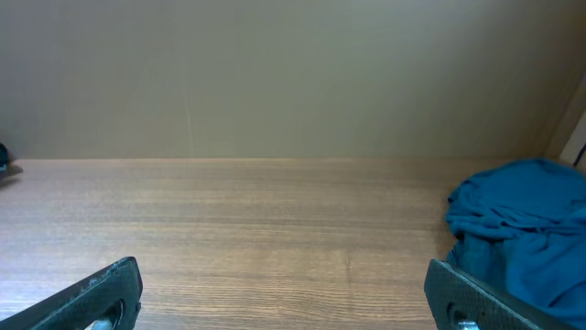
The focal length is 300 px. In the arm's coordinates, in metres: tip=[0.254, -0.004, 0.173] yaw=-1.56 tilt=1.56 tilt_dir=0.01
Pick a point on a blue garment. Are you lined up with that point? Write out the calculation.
Blue garment: pixel (515, 216)
Spot straight below the gripper: below the image
Error right in the image ≈ 0.259 m
Error up in the image ≈ 0.215 m
Image right, in the arm's axes = (cos(yaw), sin(yaw)) = (cos(-1.56), sin(-1.56)) = (0.011, -1.000)
Image up, in the arm's axes = (-sin(yaw), cos(yaw)) = (1.000, 0.011)
Move = error right * image right + error up * image up = 0.259 * (0.011, -1.000) + 0.215 * (1.000, 0.011) = (0.218, -0.257) m
New position = tip + move = (0.254, -0.004) + (0.218, -0.257) = (0.472, -0.261) m
Length of the move = sqrt(0.218^2 + (-0.257)^2) = 0.337 m
Lined up (within 0.02 m)? 0.337 >= 0.02, so no
